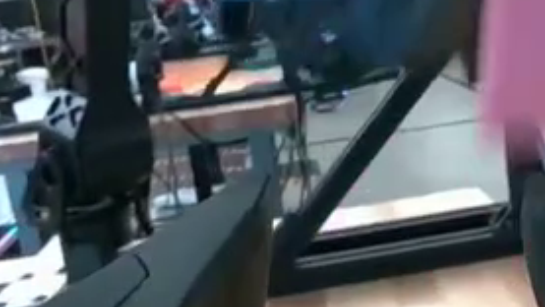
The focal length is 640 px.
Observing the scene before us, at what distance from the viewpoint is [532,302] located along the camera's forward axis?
1.428 ft

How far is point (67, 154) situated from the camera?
48.1 centimetres

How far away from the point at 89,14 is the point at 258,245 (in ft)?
1.29

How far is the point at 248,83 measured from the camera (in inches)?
68.41

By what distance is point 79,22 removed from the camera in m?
0.46

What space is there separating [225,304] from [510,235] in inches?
18.64

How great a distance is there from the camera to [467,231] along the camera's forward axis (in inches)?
21.78

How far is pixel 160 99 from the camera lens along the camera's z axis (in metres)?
1.69

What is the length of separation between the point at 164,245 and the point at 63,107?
1.405 ft

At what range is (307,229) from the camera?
1.679 ft

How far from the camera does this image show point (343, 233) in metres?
0.57

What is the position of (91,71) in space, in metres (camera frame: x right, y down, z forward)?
(-0.127, -0.059, 0.466)

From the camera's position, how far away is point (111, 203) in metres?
0.52

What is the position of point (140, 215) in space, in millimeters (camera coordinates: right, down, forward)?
(-104, 48, 536)

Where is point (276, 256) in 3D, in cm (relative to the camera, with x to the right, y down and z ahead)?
(0.5, 8.1, 52.0)
